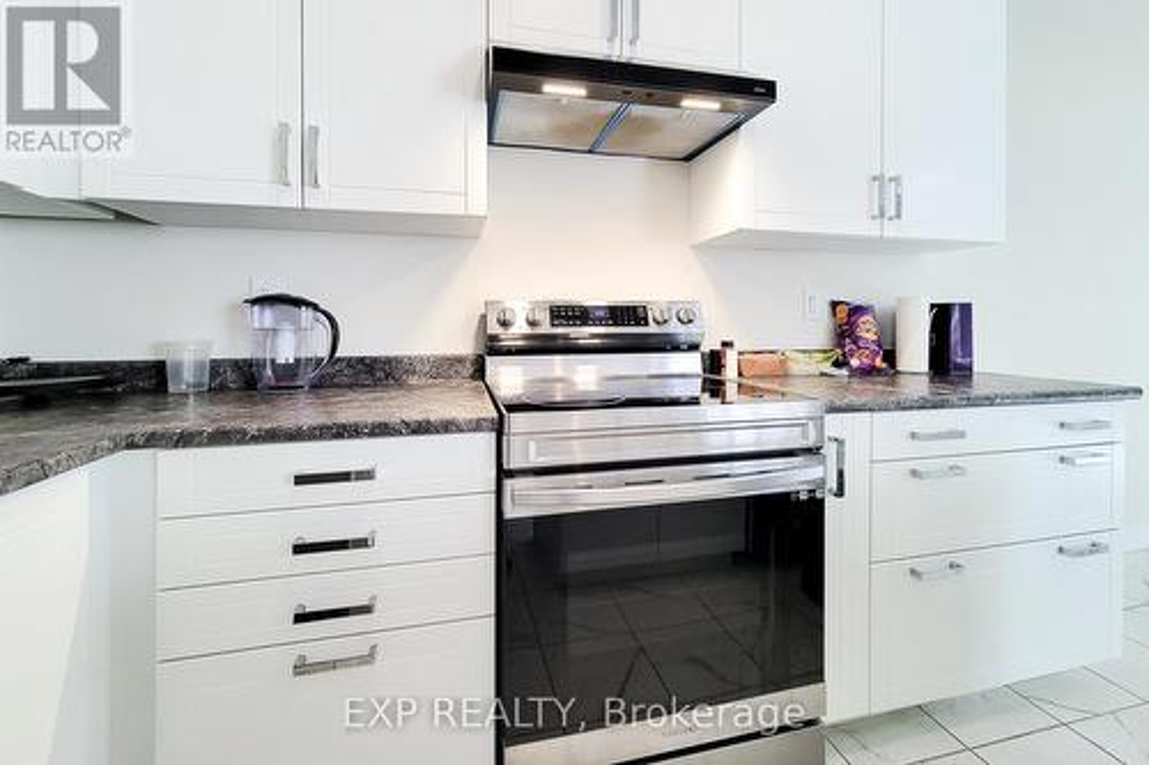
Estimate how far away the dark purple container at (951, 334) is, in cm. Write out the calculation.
Opposite edges: (951, 302), (951, 375)
Physical size: about 27.5 cm
Size in pixels = 375 - 302 = 73 px
Focal length: about 550 px
Depth = focal length * physical size / size in pixels = 550 * 27.5 / 73 = 207.2 cm
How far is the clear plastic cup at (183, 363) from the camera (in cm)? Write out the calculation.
Opposite edges: (186, 340), (186, 393)
Physical size: about 14.8 cm
Size in pixels = 393 - 340 = 53 px
Depth = focal length * physical size / size in pixels = 550 * 14.8 / 53 = 153.6 cm
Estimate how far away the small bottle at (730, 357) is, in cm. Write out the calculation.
Opposite edges: (728, 339), (730, 379)
Physical size: about 13.9 cm
Size in pixels = sqrt((730 - 728)^2 + (379 - 339)^2) = 40 px
Depth = focal length * physical size / size in pixels = 550 * 13.9 / 40 = 191.1 cm
